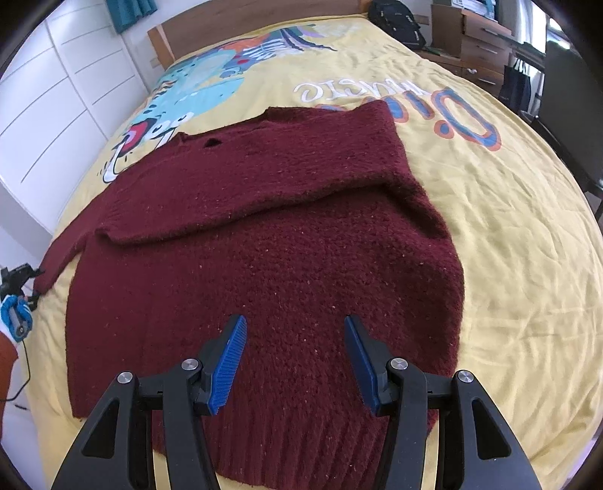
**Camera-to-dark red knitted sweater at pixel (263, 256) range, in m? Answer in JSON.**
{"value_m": 0.198}

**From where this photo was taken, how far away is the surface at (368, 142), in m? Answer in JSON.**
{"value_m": 0.217}

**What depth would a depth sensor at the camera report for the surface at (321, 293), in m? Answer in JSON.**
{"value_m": 0.173}

